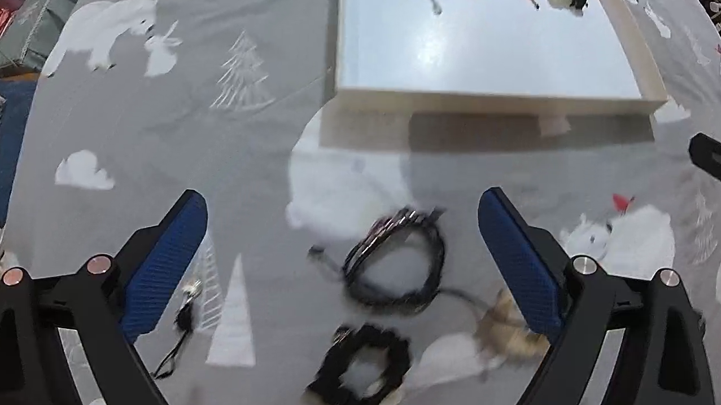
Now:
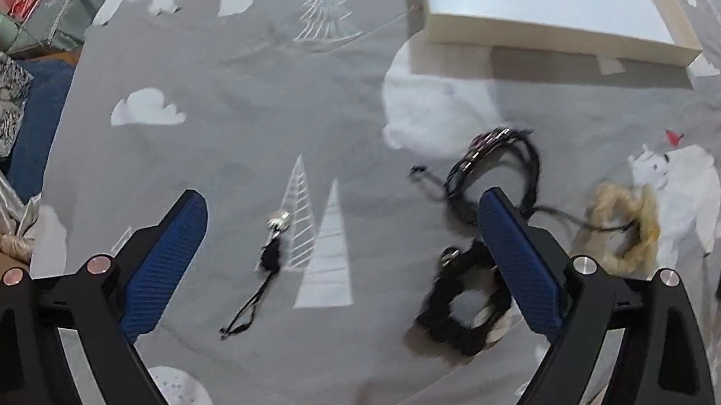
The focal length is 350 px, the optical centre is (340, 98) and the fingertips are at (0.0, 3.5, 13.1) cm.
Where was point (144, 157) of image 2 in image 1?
[83, 217]
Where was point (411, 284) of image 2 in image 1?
[307, 354]
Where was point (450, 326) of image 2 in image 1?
[342, 395]
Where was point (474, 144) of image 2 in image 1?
[374, 228]
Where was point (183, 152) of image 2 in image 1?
[113, 216]
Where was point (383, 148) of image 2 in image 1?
[285, 227]
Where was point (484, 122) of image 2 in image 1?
[391, 201]
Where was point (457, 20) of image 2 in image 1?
[365, 93]
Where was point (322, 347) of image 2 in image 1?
[231, 397]
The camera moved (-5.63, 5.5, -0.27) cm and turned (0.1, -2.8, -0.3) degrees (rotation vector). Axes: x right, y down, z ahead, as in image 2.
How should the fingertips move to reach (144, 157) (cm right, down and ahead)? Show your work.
Same point in image 1: (83, 217)
Lens distortion: too large to triangulate
Depth ≈ 23.4 cm
Right of the camera ≈ -14.9 cm
Down from the camera ≈ 4.5 cm
Offset = (right, down, depth) - fingertips = (-14.9, 4.5, 23.4) - (0.0, 3.5, 13.1) = (-14.9, 1.0, 10.3) cm
Between the fingers? no
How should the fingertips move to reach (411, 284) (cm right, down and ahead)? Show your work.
Same point in image 1: (307, 354)
Lens distortion: too large to triangulate
Depth ≈ 18.5 cm
Right of the camera ≈ 4.3 cm
Down from the camera ≈ 11.2 cm
Offset = (right, down, depth) - fingertips = (4.3, 11.2, 18.5) - (0.0, 3.5, 13.1) = (4.3, 7.7, 5.4) cm
Between the fingers? no
